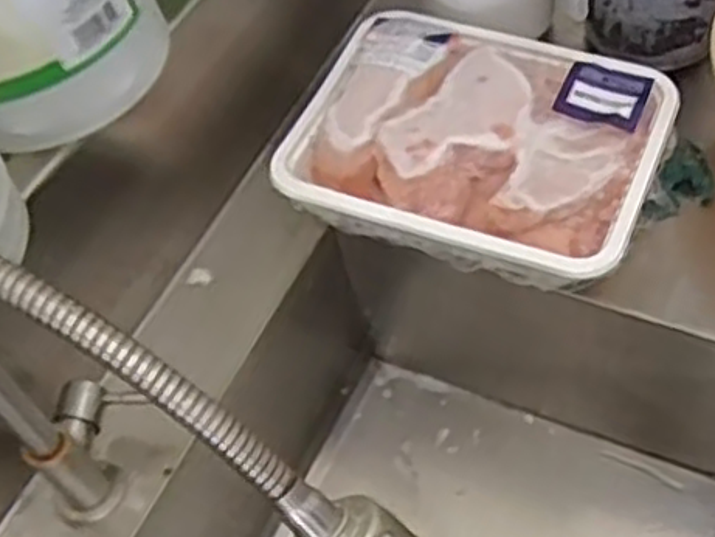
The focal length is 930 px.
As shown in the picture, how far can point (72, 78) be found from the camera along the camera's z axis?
0.54 meters

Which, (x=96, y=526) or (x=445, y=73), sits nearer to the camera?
(x=96, y=526)

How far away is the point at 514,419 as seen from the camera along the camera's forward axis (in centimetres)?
80.1

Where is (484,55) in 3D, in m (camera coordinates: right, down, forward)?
(0.094, -0.155, 0.685)

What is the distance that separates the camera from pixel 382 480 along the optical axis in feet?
2.63

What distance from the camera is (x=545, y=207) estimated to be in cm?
60.8

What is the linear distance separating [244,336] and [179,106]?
7.21 inches

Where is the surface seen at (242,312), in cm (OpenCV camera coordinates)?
(-8.0, 3.3, 69.4)

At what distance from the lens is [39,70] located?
0.52m

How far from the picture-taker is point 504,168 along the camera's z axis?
25.29 inches

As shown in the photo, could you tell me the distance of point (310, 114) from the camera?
70.0 centimetres

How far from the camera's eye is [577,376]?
2.394 feet

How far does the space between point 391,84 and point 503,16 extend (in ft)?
0.40

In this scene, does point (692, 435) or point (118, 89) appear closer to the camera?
point (118, 89)

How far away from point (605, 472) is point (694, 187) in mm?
254

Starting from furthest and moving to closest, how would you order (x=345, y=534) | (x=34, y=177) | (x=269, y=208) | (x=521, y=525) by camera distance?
1. (x=521, y=525)
2. (x=269, y=208)
3. (x=34, y=177)
4. (x=345, y=534)

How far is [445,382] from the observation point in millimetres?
826

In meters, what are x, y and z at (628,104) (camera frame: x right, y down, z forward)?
(0.195, -0.117, 0.655)

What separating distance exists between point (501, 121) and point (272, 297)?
0.686 feet

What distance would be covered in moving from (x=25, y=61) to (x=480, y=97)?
0.29 metres

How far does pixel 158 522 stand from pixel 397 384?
281 mm

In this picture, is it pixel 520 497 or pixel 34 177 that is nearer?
pixel 34 177

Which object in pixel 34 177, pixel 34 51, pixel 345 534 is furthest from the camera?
pixel 34 177
